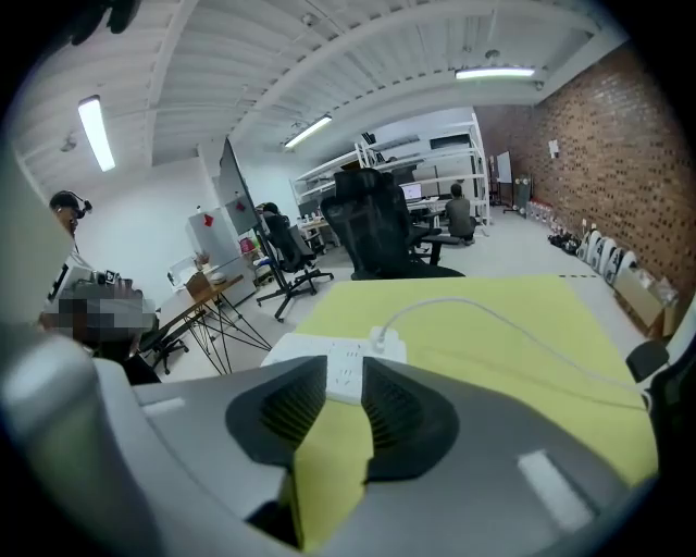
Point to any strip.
(346, 371)
